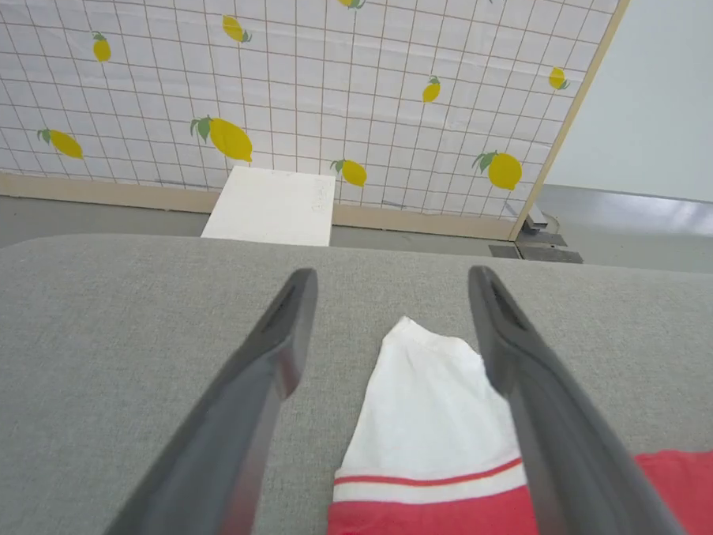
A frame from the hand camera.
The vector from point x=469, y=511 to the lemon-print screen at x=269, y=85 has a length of 0.731m.
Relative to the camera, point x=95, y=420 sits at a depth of 0.246m.
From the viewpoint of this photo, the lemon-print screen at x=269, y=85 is 0.718m away.
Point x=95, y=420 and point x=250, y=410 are 0.234m apart.
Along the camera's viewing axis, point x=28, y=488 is 0.217m out.
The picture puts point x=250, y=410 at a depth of 0.073m.
